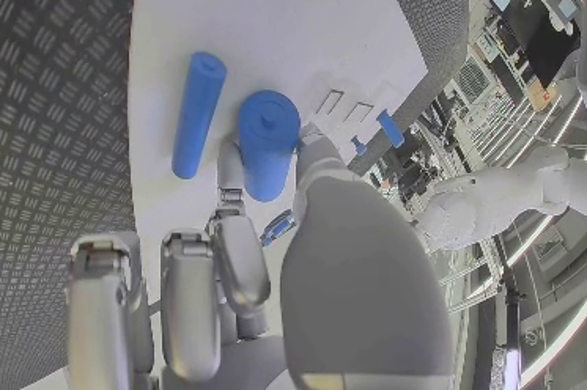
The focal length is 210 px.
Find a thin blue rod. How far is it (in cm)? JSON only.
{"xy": [197, 115], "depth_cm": 7.5}
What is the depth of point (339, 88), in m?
0.129
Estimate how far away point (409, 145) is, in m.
1.552
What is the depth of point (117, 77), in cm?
6.0
